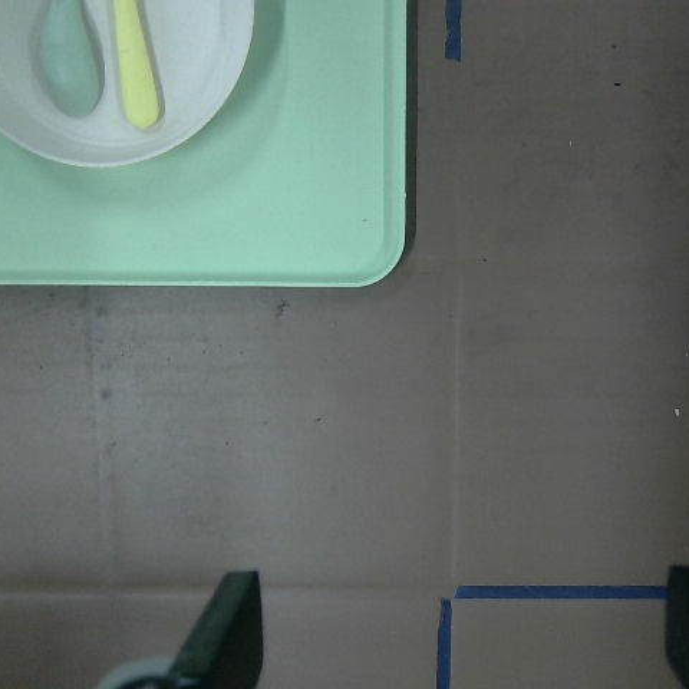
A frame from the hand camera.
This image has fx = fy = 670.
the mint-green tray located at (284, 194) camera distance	44.5 cm
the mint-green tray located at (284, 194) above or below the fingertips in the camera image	Above
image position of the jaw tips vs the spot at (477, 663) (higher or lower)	Higher
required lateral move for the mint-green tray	Left
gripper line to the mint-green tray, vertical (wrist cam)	Up 12.9 cm
